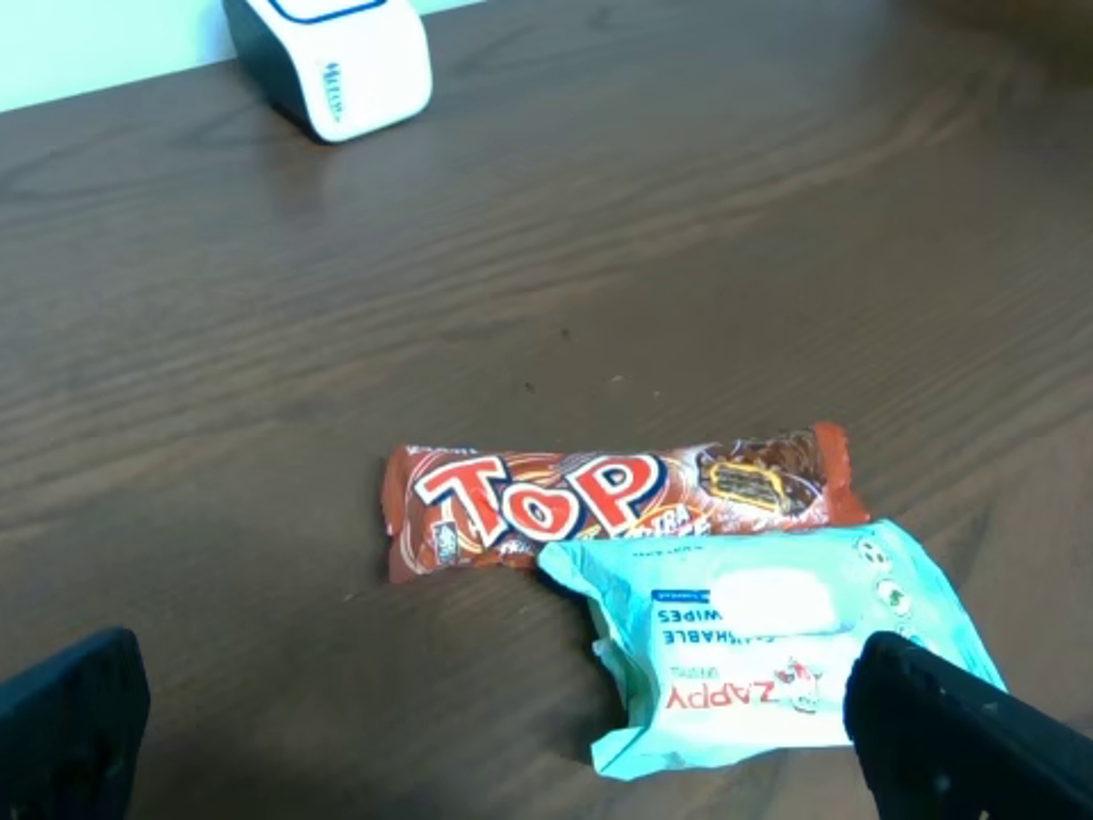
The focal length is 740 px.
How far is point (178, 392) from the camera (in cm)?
30.9
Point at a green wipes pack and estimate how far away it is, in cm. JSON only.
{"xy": [738, 616], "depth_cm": 21.0}
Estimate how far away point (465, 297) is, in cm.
35.4
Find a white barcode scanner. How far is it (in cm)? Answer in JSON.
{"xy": [333, 53], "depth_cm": 41.1}
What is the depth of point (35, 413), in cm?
29.9
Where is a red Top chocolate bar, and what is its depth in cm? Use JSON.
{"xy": [474, 504], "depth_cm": 25.7}
